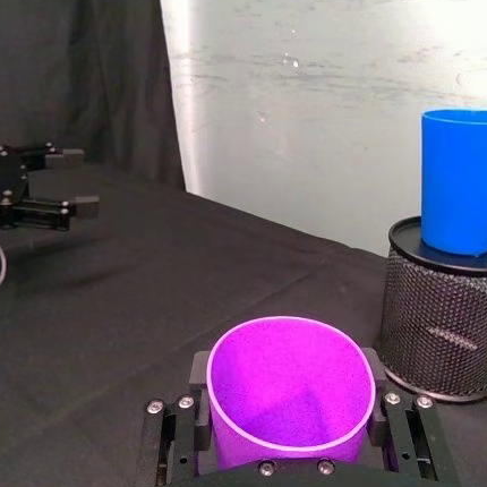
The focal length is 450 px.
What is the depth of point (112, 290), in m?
0.42
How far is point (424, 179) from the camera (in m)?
0.28
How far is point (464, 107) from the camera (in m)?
0.66
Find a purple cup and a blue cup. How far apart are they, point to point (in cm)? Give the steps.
Purple cup: pixel (290, 381), depth ≈ 16.7 cm
Blue cup: pixel (473, 148), depth ≈ 24.4 cm
Difference across the image ≈ 14.7 cm
Depth difference = 24.4 - 16.7 = 7.7 cm
Straight-line distance = sqrt(difference across the image^2 + depth difference^2) = sqrt(14.7^2 + 7.7^2) = 16.6 cm
